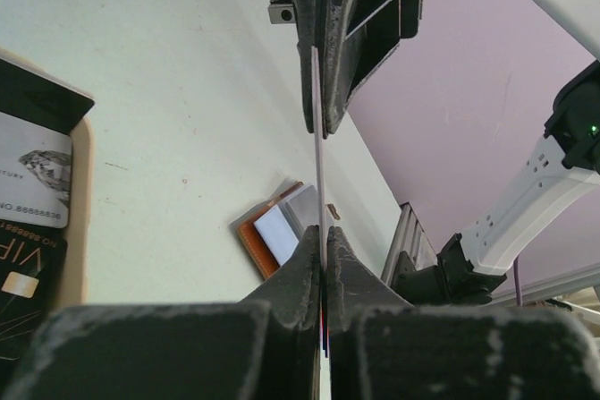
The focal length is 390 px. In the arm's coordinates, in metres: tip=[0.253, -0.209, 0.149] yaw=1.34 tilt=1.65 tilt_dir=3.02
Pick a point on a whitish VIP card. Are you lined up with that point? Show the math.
Whitish VIP card: at (10, 156)
Where the gripper would land, going straight down: (105, 336)
Gap right in the picture ≈ -0.090 m
Gap up in the picture ≈ 0.041 m
Picture right, in the arm's axes = (cos(yaw), sin(yaw)) = (cos(1.34), sin(1.34)) = (0.229, 0.973)
Picture up, in the arm's axes = (-sin(yaw), cos(yaw)) = (-0.973, 0.229)
Move = gap right × picture right + gap up × picture up = -0.090 × (0.229, 0.973) + 0.041 × (-0.973, 0.229) = (-0.061, -0.078) m
Target = tip + move = (0.253, -0.209) + (-0.061, -0.078) = (0.192, -0.287) m
Distance to move = √((-0.061)² + (-0.078)²) = 0.099 m
Lined up (within 0.02 m)? 0.099 ≥ 0.02, so no
